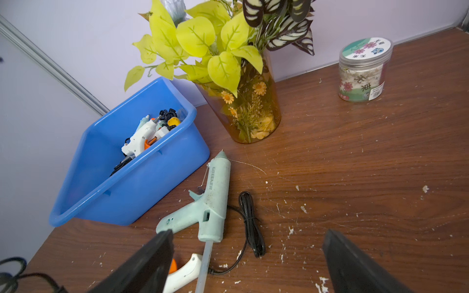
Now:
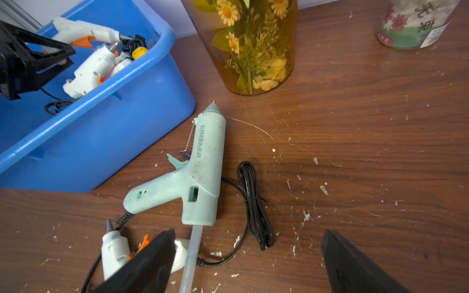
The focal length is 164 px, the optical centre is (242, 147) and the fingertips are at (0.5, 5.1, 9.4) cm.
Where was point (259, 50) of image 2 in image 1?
[251, 114]
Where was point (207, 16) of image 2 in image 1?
[216, 99]
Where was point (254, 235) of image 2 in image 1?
[251, 247]
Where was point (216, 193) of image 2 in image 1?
[223, 215]
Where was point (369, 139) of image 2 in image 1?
[336, 168]
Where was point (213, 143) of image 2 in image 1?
[221, 178]
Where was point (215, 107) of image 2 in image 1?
[223, 154]
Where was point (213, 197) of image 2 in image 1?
[221, 218]
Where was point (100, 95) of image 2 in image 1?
[150, 152]
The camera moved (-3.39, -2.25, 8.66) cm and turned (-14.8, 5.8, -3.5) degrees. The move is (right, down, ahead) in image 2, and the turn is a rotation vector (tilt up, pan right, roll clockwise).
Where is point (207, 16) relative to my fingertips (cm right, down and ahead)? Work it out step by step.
In image 1: (216, 99)
Lens distortion: small, but non-square pixels can throw off triangulation
Estimated depth ≈ 19.8 cm
Right of the camera ≈ -4.2 cm
Down from the camera ≈ -14.8 cm
Offset = (right, down, depth) − fingertips = (-4.2, -14.8, 19.8) − (0.5, 5.1, 9.4) = (-4.7, -19.9, 10.4) cm
Between the fingers? no
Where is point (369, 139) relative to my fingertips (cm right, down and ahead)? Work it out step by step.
In image 1: (336, 168)
Lens distortion: small
Without the rotation = (336, 168) rotated by (14.8, -5.8, 3.5) degrees = (315, 130)
Shift in x = 315 − 369 = -54 px
Pixels from centre = 315 − 242 = 73 px
Depth = (focal length × move right − pixels from centre × move ahead) / shift = (164 × (-3.39) − 73 × 8.66) / (-54) = (-555.96 − 632.18) / (-54) = -1188.14 / (-54) = 22.0 cm
Right of the camera = (x − centre x) × depth / focal length = (369 − 242) × 22.0 / 164 = 17.0 cm
Down from the camera = (y − centre y) × depth / focal length = (139 − 147) × 22.0 / 164 = -1.1 cm
Offset = (right, down, depth) − fingertips = (17.0, -1.1, 22.0) − (0.5, 5.1, 9.4) = (16.5, -6.2, 12.6) cm
Between the fingers? no
